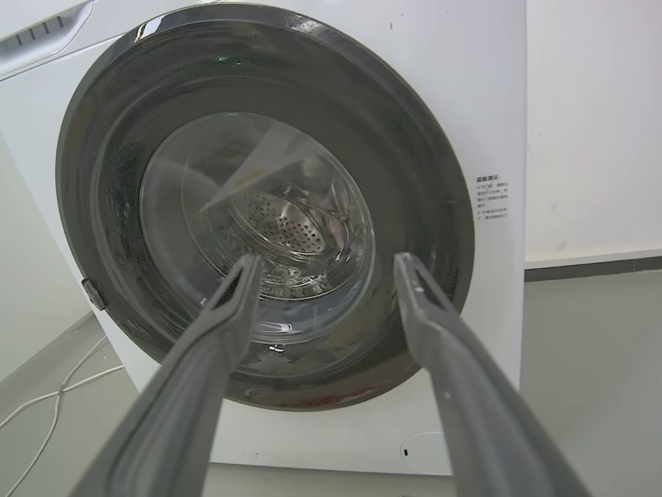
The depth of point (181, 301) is 475mm.
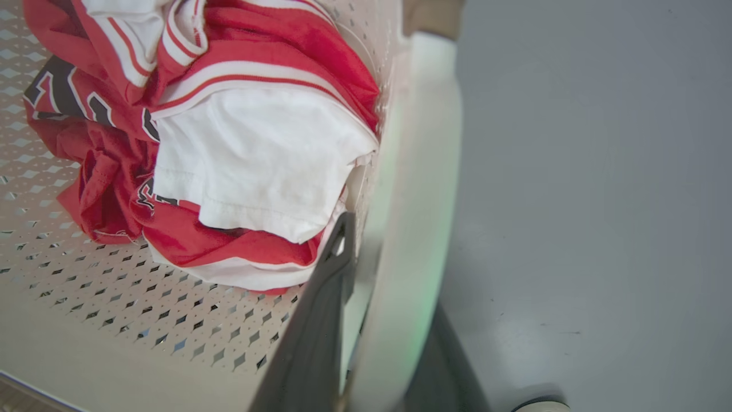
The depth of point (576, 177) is 407mm.
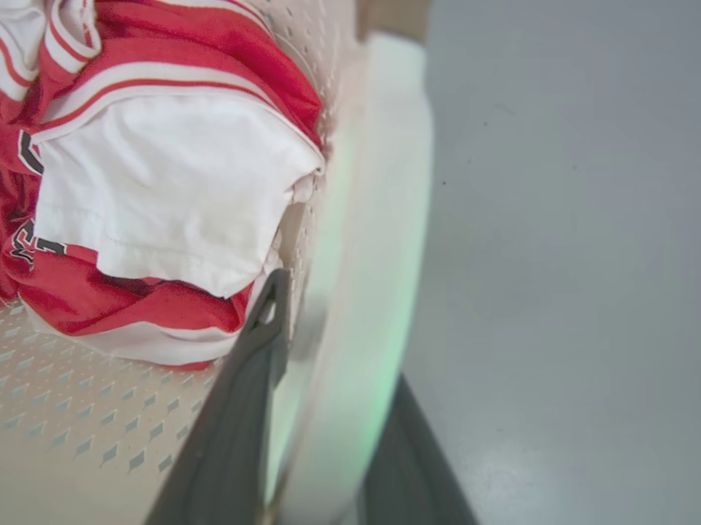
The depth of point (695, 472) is 284mm.
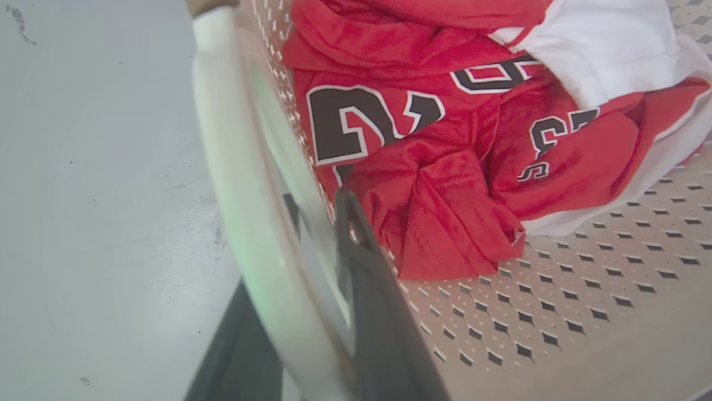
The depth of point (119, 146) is 326mm.
